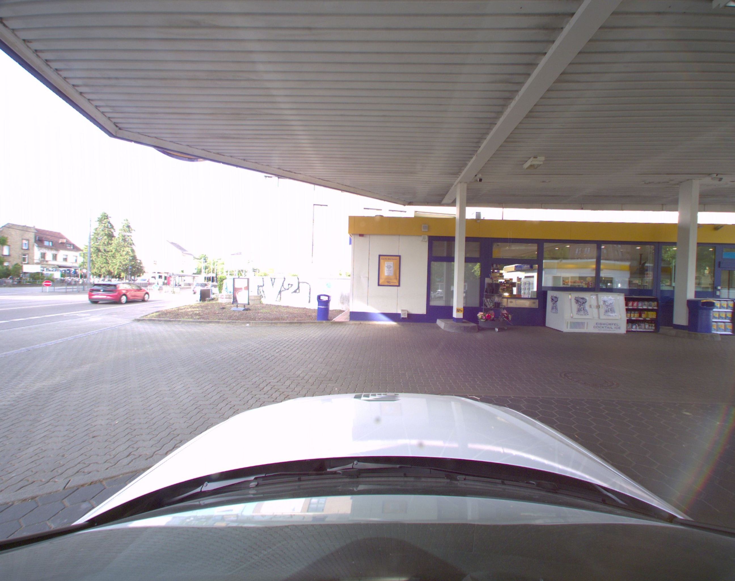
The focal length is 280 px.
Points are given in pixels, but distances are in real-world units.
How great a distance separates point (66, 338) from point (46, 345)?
947 mm

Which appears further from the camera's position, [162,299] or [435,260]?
[162,299]

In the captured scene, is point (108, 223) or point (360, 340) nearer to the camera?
point (360, 340)

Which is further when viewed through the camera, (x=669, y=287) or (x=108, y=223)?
(x=108, y=223)

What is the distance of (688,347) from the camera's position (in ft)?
22.0

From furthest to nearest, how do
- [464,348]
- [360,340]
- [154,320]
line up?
[154,320]
[360,340]
[464,348]

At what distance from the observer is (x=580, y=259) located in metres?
13.9

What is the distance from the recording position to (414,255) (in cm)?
933

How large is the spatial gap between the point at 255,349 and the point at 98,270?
267ft

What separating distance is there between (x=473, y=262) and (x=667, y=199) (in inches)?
301

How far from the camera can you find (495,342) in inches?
266

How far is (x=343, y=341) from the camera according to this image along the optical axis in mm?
6768

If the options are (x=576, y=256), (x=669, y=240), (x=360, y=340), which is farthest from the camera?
(x=576, y=256)

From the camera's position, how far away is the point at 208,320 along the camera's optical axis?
33.1 feet

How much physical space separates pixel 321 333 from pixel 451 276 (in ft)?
15.5

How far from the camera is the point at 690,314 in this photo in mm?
7948

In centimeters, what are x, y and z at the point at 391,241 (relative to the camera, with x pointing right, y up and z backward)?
(64, 158, -935)

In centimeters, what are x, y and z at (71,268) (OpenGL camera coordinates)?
(-7292, 496, -6658)

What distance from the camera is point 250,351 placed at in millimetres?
6110

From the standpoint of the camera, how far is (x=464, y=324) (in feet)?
25.9

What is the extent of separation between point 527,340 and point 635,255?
9658 mm

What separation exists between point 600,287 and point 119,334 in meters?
15.6

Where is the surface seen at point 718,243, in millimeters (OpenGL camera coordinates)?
(11280, 1452, -8964)
